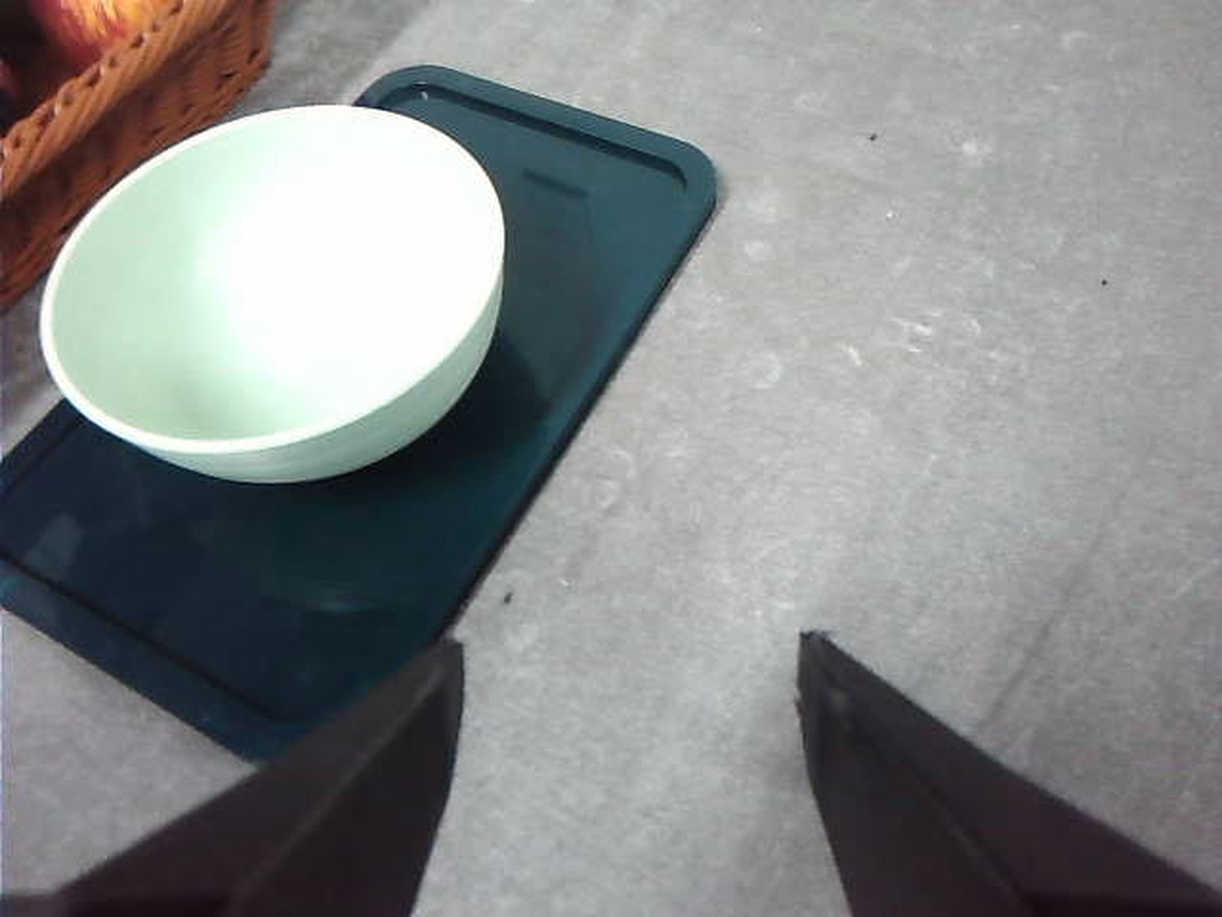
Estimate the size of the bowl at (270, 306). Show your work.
Physical span ≈ 12.8 cm
Edge pixels: (48, 281), (498, 303)
Span in the image = √((498 - 48)² + (303 - 281)²) = 451 px
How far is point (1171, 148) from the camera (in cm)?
34.2
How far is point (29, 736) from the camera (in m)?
0.247
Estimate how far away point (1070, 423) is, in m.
0.283
